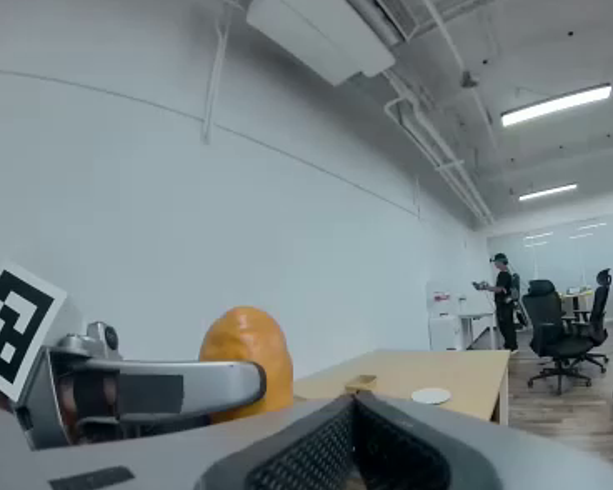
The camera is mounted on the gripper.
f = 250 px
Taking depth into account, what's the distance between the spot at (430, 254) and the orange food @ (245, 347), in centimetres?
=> 311
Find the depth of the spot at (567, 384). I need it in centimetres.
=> 140
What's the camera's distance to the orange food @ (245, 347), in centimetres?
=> 15
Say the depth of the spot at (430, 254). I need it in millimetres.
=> 2845
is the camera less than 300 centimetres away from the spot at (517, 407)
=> yep
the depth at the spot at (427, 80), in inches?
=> 95
